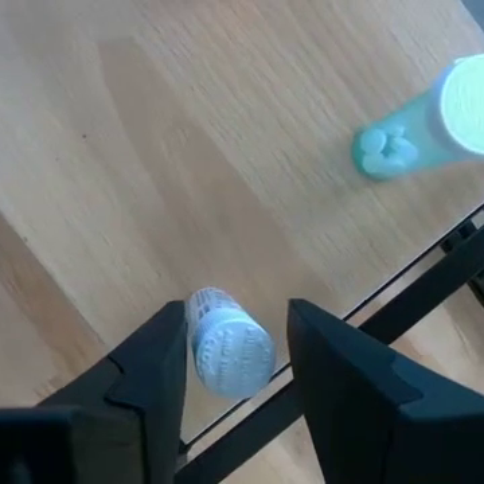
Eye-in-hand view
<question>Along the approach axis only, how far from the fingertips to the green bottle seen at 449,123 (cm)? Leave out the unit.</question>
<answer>1.9</answer>
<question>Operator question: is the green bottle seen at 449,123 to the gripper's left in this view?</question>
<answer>No</answer>
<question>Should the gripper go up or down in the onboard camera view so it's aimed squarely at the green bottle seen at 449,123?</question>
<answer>up</answer>
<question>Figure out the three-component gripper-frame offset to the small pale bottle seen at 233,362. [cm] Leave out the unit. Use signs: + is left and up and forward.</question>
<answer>0.4, -0.3, -1.5</answer>
